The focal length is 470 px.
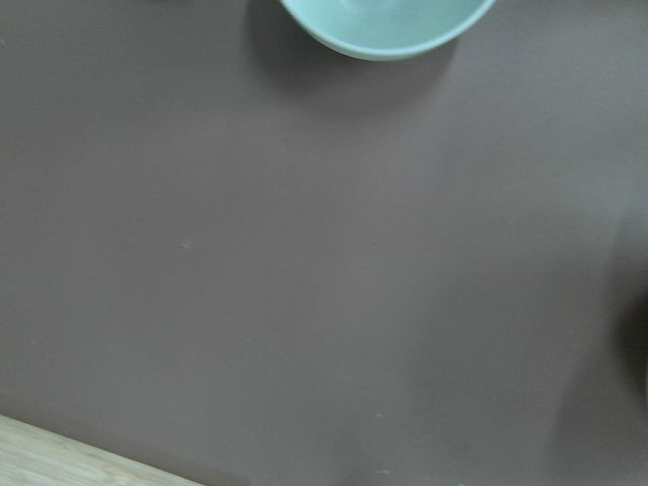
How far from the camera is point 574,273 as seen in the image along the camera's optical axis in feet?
1.001

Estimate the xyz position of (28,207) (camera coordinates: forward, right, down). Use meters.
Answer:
(0.311, -0.197, -0.023)

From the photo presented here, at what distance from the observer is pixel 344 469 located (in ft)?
1.038

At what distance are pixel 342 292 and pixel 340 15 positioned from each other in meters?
0.176

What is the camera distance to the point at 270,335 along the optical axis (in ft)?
1.025

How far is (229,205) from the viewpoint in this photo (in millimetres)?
308

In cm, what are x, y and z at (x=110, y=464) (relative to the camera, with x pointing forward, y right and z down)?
(31.0, -14.2, 14.8)

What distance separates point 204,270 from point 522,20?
10.29 inches

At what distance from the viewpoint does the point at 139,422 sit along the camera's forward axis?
31.7 centimetres

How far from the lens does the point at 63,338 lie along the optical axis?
315 mm

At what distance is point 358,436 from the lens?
12.40 inches

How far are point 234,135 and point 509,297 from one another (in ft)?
0.686

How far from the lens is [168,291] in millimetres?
312

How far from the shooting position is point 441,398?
1.025 ft

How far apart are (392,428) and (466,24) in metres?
0.250

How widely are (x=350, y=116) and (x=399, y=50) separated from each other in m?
0.063

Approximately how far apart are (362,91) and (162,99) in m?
0.131

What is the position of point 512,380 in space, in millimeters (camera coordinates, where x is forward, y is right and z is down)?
(310, 124, 92)
